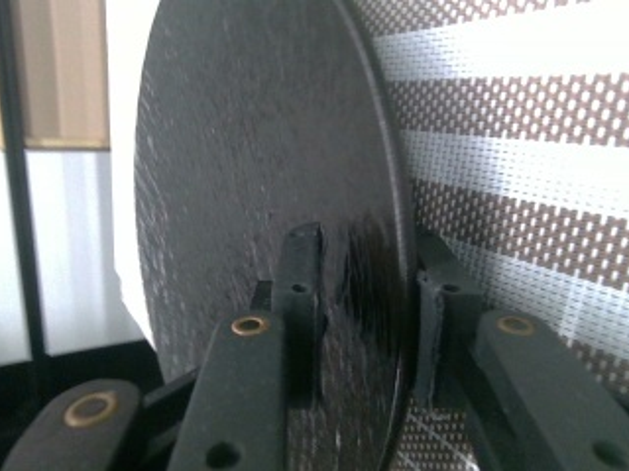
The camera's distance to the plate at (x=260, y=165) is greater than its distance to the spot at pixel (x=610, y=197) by 73 millimetres.
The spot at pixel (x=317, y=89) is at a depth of 96 millimetres.
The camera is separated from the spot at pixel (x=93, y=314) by 1364 millimetres.
